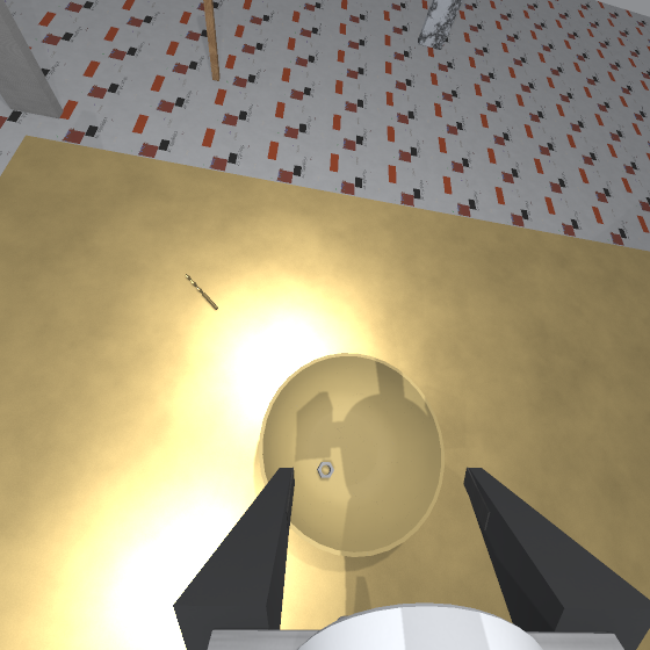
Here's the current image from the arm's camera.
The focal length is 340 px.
Moving straight along its axis, the tool tip reaches the level of the nut after 0.117 m.
Aligning the fingers with the drill bit, as seen in the wrist camera, takes a vertical move of 0.009 m up.
Lining the jaws up with pixel x=105, y=282 requires a translation of 0.250 m left and 0.023 m up.
The bowl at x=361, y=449 lies roughly 0.183 m from the fingertips.
The remaining forward travel before the fingers are even with the drill bit is 0.227 m.
